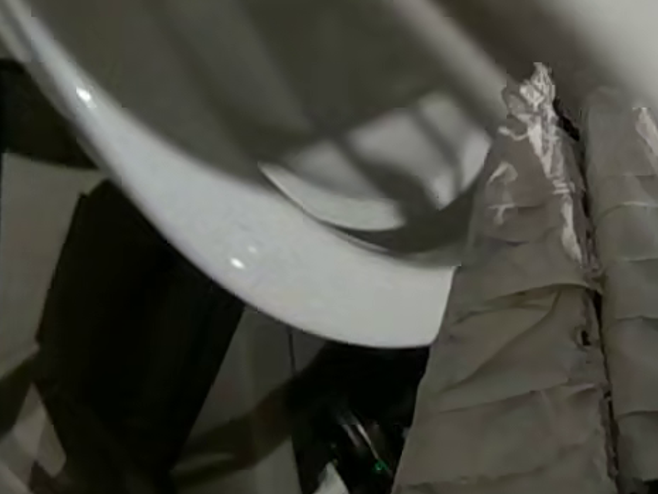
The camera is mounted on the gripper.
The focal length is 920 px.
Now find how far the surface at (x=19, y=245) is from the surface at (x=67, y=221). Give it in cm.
My estimate is 4 cm.

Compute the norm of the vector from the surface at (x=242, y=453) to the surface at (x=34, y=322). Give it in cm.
That's roughly 24 cm.

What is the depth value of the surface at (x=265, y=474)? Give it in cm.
73 cm from the camera.

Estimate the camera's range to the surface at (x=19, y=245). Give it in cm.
Maybe 80 cm.

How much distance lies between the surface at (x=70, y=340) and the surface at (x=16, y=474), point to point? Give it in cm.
About 14 cm.

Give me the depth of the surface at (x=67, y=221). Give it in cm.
It's 81 cm away.

